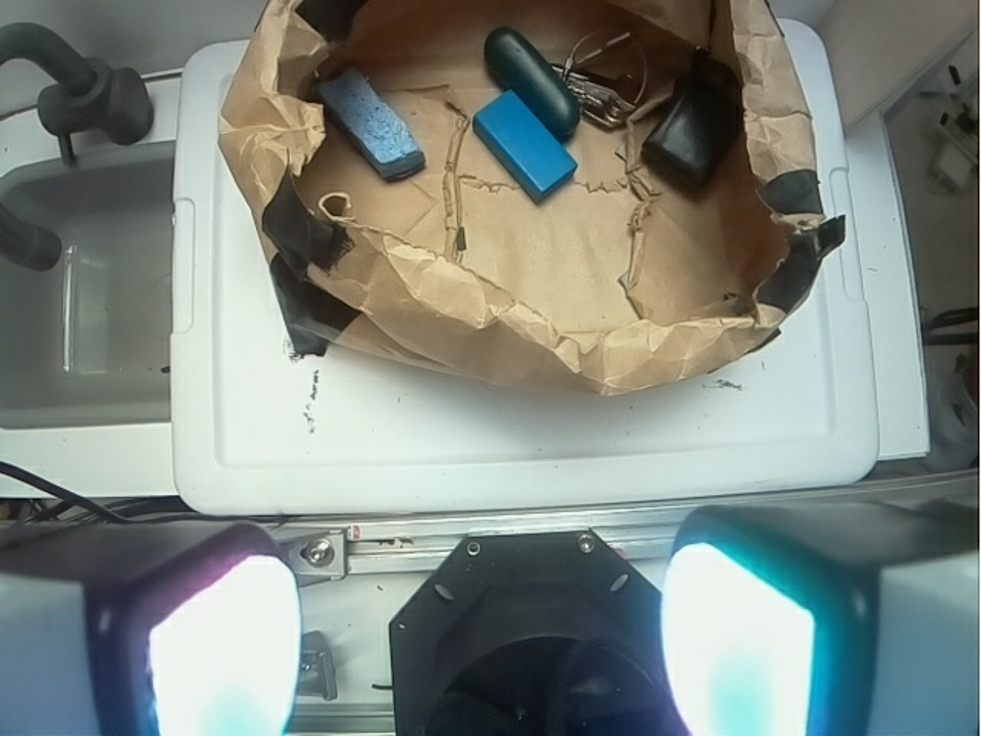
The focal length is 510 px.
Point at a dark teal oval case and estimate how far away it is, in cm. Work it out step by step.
Position in the image: (531, 60)
Edges: (487, 36), (576, 125)
Apparent span = sqrt((576 - 487)^2 + (125 - 36)^2) = 126 px
Actual span ≈ 7.2 cm
Depth = focal length * actual span / apparent span = 510 * 7.2 / 126 = 29.1 cm
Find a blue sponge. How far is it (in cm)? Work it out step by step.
Position in the image: (371, 123)
Edges: (336, 79), (412, 173)
Apparent span = sqrt((412 - 336)^2 + (173 - 79)^2) = 121 px
Actual span ≈ 6.9 cm
Depth = focal length * actual span / apparent span = 510 * 6.9 / 121 = 29.1 cm
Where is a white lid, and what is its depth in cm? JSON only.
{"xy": [521, 436], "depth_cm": 29.0}
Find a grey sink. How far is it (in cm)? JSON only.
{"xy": [77, 308], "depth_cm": 31.8}
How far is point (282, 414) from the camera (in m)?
0.294
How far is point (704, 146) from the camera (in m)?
0.275
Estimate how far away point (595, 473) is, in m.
0.289
